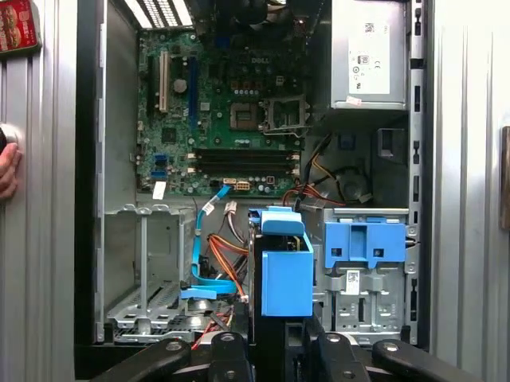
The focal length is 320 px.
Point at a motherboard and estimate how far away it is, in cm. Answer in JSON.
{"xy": [224, 114], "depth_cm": 46.4}
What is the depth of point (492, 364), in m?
0.491
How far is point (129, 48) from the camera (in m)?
0.436
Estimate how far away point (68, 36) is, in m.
0.481
